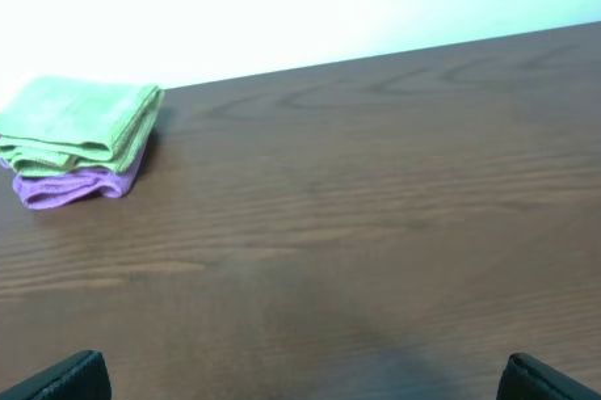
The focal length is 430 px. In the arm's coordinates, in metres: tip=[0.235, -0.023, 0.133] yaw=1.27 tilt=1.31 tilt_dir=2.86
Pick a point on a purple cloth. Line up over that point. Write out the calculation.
Purple cloth: pixel (47, 192)
Going straight down, the gripper lands: below the image
Error right in the image ≈ -0.251 m
Error up in the image ≈ 0.273 m
Image right, in the arm's axes = (cos(yaw), sin(yaw)) = (cos(1.27), sin(1.27)) = (0.296, 0.955)
Image up, in the arm's axes = (-sin(yaw), cos(yaw)) = (-0.955, 0.296)
Move = error right × image right + error up × image up = -0.251 × (0.296, 0.955) + 0.273 × (-0.955, 0.296) = (-0.335, -0.159) m
Target = tip + move = (0.235, -0.023) + (-0.335, -0.159) = (-0.100, -0.182) m
Distance to move = √((-0.335)² + (-0.159)²) = 0.371 m
Lined up before the move (within 0.02 m)? 0.371 ≥ 0.02, so no
